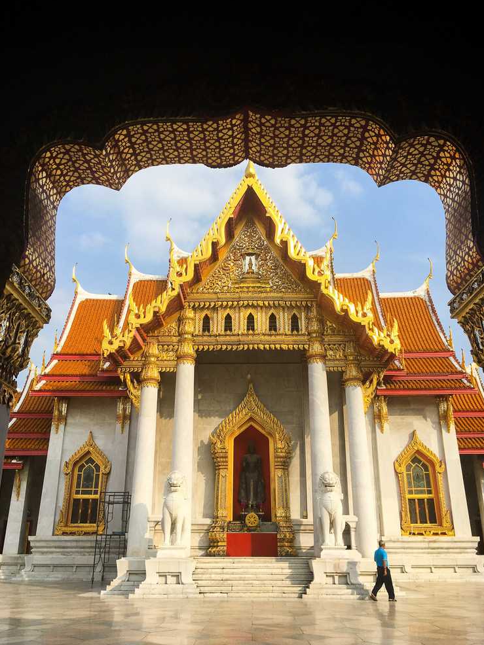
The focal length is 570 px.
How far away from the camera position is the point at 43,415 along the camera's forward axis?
53.2ft

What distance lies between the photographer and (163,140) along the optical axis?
14.7ft

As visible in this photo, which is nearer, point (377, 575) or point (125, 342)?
point (377, 575)

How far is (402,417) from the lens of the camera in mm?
14806

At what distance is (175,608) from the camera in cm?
809

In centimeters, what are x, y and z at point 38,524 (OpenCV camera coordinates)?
(-510, 507, 1416)

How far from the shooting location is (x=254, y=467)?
44.5ft

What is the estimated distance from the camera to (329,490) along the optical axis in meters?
10.6

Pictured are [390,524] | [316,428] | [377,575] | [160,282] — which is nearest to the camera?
[377,575]

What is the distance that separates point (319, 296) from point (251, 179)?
10.2ft

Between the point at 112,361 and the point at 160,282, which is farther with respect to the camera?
the point at 160,282

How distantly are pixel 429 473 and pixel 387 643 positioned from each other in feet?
31.8

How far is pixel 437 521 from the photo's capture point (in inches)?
545

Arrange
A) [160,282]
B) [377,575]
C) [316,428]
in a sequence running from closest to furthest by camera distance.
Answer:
[377,575], [316,428], [160,282]

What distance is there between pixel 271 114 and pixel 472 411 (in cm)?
1409

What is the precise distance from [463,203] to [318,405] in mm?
7910

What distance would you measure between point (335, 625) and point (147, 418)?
6.42 metres

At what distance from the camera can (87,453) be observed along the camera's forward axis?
14722 mm

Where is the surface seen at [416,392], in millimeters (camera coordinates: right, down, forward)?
(4464, 1805, 14497)

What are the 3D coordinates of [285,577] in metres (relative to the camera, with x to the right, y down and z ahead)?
(0.81, 4.78, 10.54)

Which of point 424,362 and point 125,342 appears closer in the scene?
point 125,342

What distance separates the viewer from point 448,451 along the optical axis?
46.9 feet

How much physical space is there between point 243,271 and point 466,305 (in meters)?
9.01
